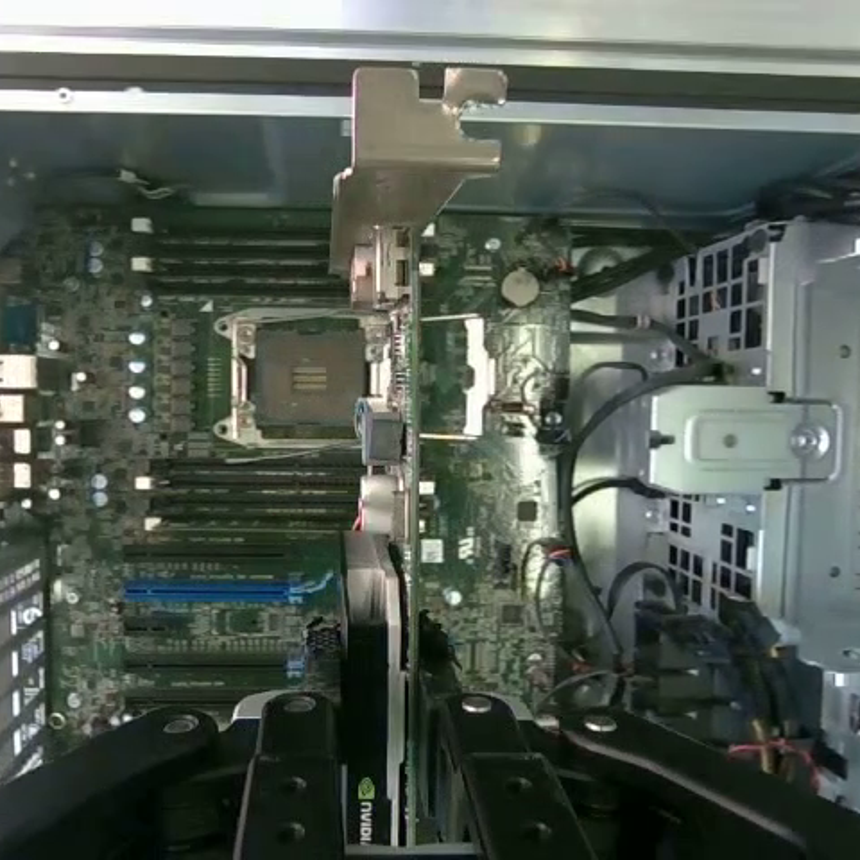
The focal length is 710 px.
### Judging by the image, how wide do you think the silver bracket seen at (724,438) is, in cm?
That'd be about 5 cm.

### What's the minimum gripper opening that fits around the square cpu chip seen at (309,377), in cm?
6 cm wide.

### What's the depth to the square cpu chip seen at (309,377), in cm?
38 cm, roughly.

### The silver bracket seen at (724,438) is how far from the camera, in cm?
31 cm or so.

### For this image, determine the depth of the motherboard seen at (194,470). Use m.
The depth is 0.38 m.

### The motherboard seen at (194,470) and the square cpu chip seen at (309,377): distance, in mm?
Looks like 80 mm.

